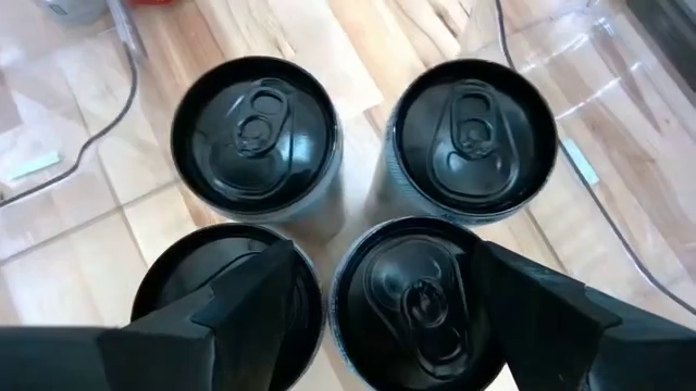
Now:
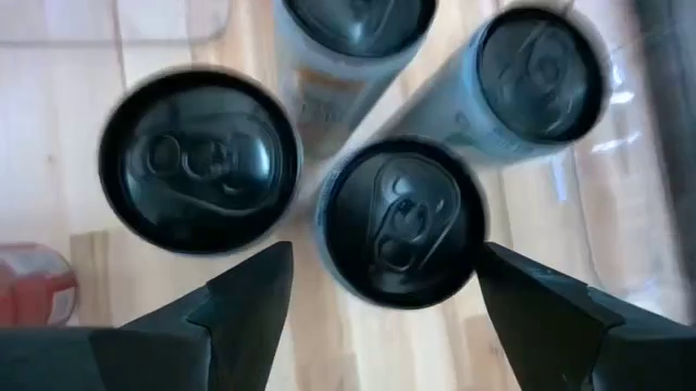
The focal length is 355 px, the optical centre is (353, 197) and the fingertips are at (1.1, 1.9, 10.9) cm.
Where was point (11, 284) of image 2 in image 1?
out of view
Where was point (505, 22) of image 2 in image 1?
[416, 95]
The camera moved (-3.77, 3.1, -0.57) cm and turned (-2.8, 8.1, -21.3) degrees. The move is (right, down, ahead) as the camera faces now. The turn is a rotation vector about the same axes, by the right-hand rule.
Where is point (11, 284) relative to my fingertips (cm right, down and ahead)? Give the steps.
Same point in image 1: out of view, so can't triangulate
Depth by eye ≈ 17.2 cm
Right of the camera ≈ -16.8 cm
Down from the camera ≈ 4.2 cm
Offset = (right, down, depth) - fingertips = (-16.8, 4.2, 17.2) - (1.1, 1.9, 10.9) = (-17.9, 2.3, 6.3) cm
If I closed now, would that point be between the fingertips? no
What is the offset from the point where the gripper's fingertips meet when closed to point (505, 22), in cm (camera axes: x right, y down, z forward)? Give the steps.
Same point in image 1: (416, 95)
Lens distortion: small
Without the rotation = (416, 95) rotated by (2.8, -8.1, 21.3) degrees = (402, 99)
Shift in x = 402 - 505 = -103 px
Pixels from centre = 402 - 353 = 49 px
Depth = (focal length × move right - pixels from centre × move ahead) / shift = (355 × (-3.77) - 49 × (-0.57)) / (-103) = (-1338.35 - (-27.93)) / (-103) = -1310.42 / (-103) = 12.7 cm
Right of the camera = (x - centre x) × depth / focal length = (505 - 353) × 12.7 / 355 = 5.4 cm
Down from the camera = (y - centre y) × depth / focal length = (22 - 197) × 12.7 / 355 = -6.3 cm
Offset = (right, down, depth) - fingertips = (5.4, -6.3, 12.7) - (1.1, 1.9, 10.9) = (4.3, -8.2, 1.8) cm
If I closed now, would that point be between the fingertips? no
